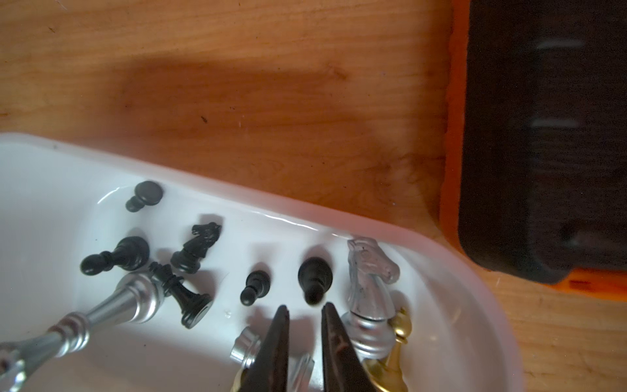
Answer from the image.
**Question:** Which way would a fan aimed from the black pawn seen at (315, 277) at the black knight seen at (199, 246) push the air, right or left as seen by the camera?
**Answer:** left

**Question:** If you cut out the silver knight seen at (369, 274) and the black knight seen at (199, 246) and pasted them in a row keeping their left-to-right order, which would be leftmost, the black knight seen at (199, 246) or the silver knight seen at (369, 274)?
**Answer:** the black knight

